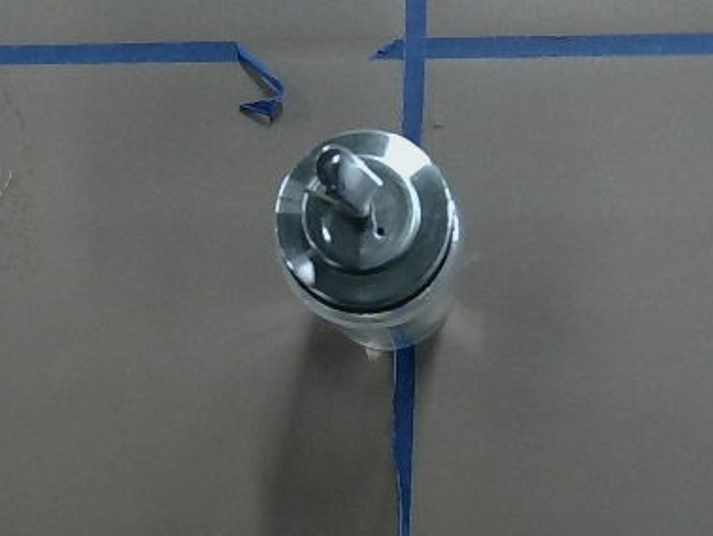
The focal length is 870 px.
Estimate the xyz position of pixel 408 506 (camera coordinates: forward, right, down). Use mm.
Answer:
(398, 24, 110)

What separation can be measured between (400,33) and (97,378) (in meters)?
0.221

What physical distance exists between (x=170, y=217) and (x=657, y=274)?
0.230 meters

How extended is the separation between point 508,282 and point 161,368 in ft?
0.557

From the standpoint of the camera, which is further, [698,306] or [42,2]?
[42,2]

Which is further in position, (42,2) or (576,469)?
(42,2)

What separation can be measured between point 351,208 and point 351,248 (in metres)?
0.013

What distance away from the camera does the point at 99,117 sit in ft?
1.417

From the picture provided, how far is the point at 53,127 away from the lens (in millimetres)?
433

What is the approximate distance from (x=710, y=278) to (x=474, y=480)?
141 mm

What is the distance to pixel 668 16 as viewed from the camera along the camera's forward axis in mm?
421

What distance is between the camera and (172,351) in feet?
1.363

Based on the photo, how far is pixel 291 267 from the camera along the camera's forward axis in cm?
27.0

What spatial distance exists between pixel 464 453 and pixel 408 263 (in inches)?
6.52

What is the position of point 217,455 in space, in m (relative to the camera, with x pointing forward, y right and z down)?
(0.406, -0.066, 0.089)

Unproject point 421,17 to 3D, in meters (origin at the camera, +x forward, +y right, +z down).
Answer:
(0.428, 0.031, -0.119)

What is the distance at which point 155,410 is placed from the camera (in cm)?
41.2

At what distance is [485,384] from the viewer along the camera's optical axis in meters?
0.405

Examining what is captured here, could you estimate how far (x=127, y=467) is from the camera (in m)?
0.408

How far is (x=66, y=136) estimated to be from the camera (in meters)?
0.432
